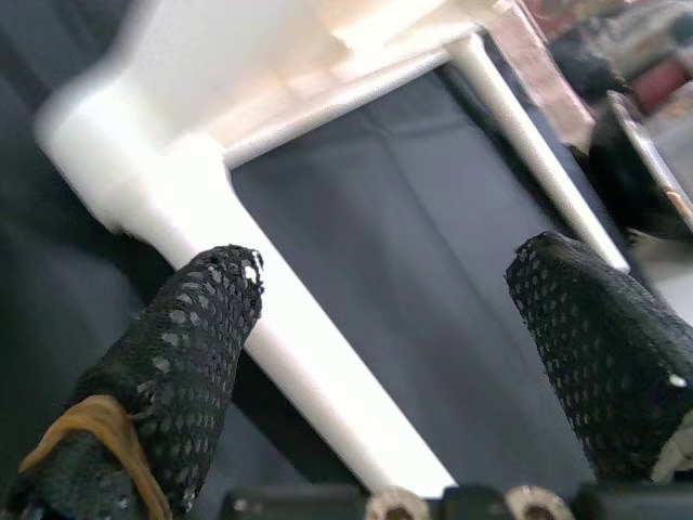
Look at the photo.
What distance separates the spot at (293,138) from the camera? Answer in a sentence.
Seen from the camera, the spot at (293,138) lies at a depth of 27.2 centimeters.
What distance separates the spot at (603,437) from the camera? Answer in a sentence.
Seen from the camera, the spot at (603,437) lies at a depth of 6.7 centimeters.
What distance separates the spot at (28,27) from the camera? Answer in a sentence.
Seen from the camera, the spot at (28,27) lies at a depth of 18.6 centimeters.
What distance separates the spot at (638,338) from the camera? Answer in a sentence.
Seen from the camera, the spot at (638,338) lies at a depth of 6.2 centimeters.
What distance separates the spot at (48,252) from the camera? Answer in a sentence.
Seen from the camera, the spot at (48,252) lies at a depth of 15.6 centimeters.
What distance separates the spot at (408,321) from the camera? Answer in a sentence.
Seen from the camera, the spot at (408,321) lies at a depth of 27.1 centimeters.
